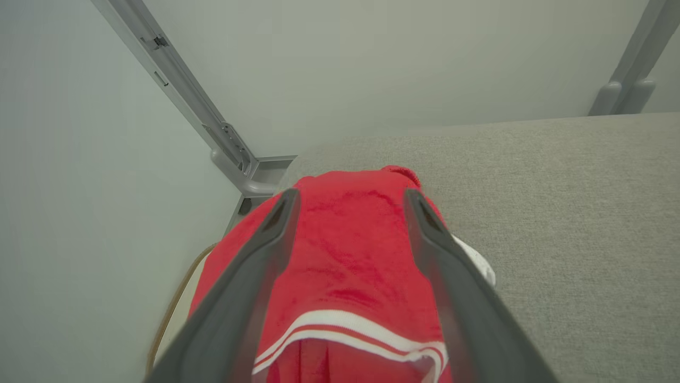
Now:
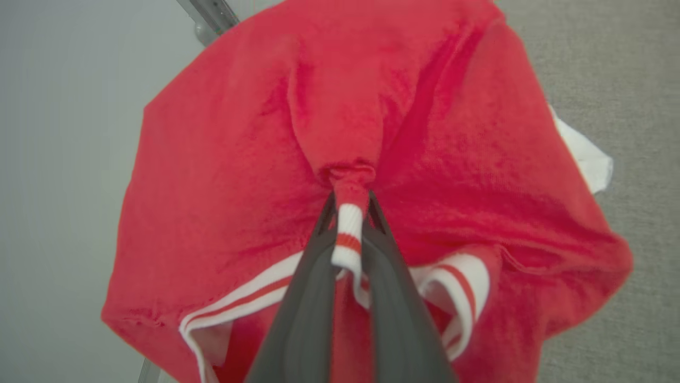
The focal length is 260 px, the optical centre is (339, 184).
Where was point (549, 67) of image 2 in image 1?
[446, 210]
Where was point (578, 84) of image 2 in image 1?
[463, 221]
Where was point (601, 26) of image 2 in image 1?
[475, 183]
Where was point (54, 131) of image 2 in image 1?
[84, 251]
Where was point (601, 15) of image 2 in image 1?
[474, 176]
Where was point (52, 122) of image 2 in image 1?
[85, 243]
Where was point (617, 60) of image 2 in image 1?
[483, 205]
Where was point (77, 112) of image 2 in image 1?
[105, 234]
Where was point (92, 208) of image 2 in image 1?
[98, 320]
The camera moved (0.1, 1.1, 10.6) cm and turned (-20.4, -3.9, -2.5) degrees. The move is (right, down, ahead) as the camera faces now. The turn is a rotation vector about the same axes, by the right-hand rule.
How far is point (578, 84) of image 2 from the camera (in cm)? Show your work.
Same point in image 1: (463, 221)
Lens distortion: too large to triangulate
Estimated depth ≈ 15.3 cm
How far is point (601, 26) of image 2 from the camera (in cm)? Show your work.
Same point in image 1: (475, 183)
Lens distortion: too large to triangulate
Estimated depth ≈ 16.4 cm
